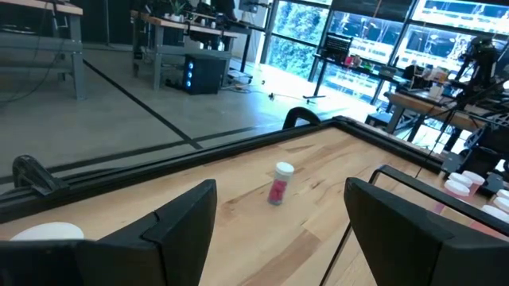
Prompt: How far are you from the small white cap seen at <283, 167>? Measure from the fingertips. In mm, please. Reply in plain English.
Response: Straight-line range from the fingertips to the small white cap seen at <283, 167>: 265 mm.

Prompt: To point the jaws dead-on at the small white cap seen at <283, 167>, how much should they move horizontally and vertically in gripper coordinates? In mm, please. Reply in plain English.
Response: Aligning the claw with the small white cap seen at <283, 167> in gripper coordinates takes 27 mm to the right and 101 mm down.

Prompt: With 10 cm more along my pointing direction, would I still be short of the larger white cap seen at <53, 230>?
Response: Nope

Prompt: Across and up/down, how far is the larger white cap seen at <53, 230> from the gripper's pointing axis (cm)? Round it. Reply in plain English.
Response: The sideways and vertical offset from the gripper's axis to the larger white cap seen at <53, 230> is 16 cm to the left and 7 cm down.

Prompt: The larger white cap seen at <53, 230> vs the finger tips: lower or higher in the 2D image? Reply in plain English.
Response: In the 2D image, the larger white cap seen at <53, 230> appears lower than the finger tips.

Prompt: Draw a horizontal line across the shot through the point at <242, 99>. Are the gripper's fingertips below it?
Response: Yep.

